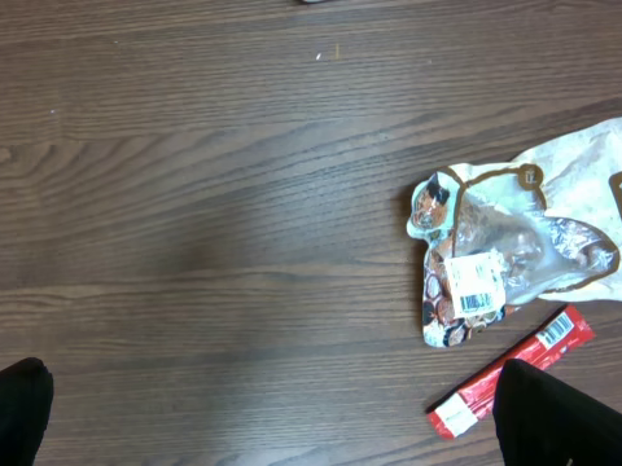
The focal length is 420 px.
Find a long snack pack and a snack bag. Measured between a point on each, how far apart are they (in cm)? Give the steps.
Long snack pack: pixel (566, 332), depth ≈ 35.8 cm
Snack bag: pixel (548, 225), depth ≈ 34.5 cm
Offset in the image plane ≈ 9.5 cm
Depth offset = 35.8 - 34.5 = 1.3 cm
Total distance = √(offset in the image plane² + depth offset²) = √(9.5² + 1.3²) = 9.6 cm
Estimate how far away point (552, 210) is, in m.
0.343
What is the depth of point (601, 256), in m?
0.336
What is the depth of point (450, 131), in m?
0.363
